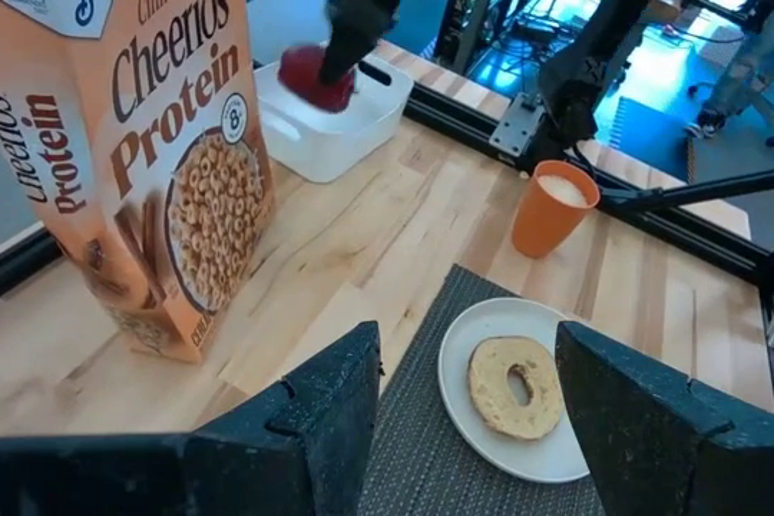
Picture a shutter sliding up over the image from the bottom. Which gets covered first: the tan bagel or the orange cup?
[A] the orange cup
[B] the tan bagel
B

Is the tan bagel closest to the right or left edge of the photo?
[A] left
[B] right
B

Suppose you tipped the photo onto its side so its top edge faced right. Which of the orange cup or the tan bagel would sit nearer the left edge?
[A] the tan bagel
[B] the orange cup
A

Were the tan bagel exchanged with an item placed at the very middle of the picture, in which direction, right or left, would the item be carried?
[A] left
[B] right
B

